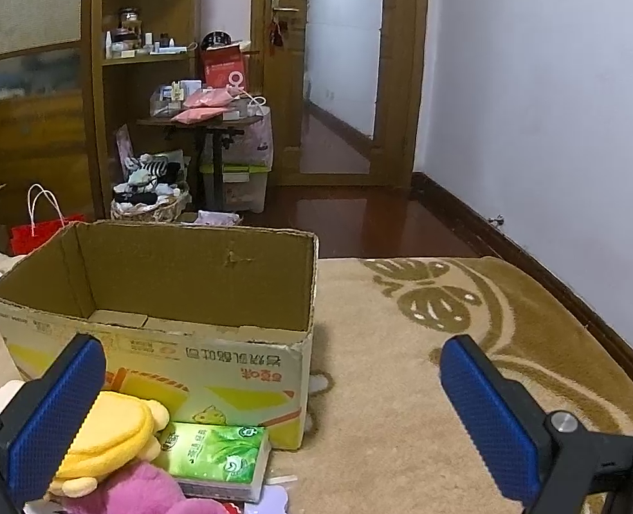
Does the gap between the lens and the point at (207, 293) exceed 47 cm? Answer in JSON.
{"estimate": false}

